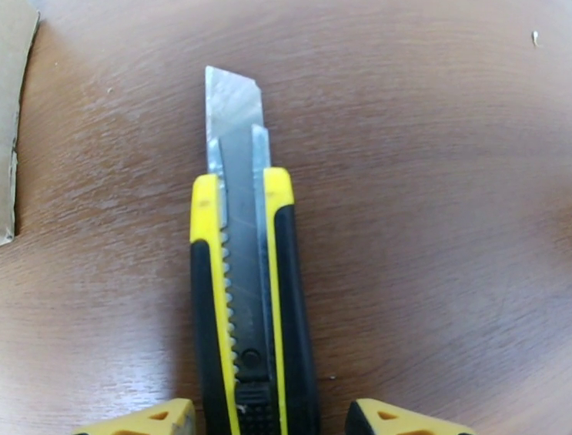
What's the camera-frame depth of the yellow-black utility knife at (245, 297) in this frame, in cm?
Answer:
Depth: 8.6 cm.
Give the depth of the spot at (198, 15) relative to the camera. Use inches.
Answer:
I'd estimate 4.2 in.
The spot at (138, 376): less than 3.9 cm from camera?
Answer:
Nope
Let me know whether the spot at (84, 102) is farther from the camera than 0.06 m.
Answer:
Yep
